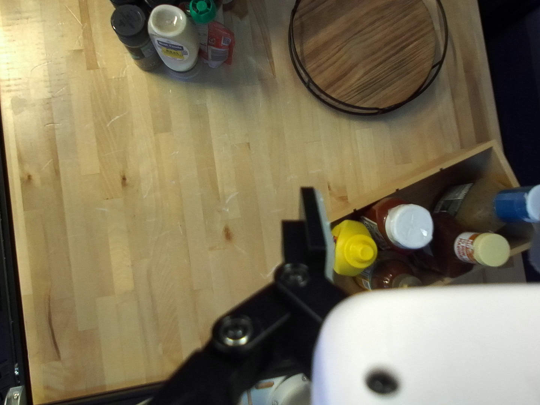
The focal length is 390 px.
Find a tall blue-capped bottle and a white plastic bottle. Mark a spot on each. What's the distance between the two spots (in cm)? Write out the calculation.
Tall blue-capped bottle: pixel (511, 204), depth ≈ 42.8 cm
White plastic bottle: pixel (174, 38), depth ≈ 47.3 cm
Difference across the image ≈ 42.8 cm
Depth difference = 47.3 − 42.8 = 4.5 cm
Distance = √(difference across the image² + depth difference²) = √(42.8² + 4.5²) = 43.0 cm
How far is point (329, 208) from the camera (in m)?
0.611
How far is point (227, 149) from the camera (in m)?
0.602
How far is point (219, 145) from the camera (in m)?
0.602
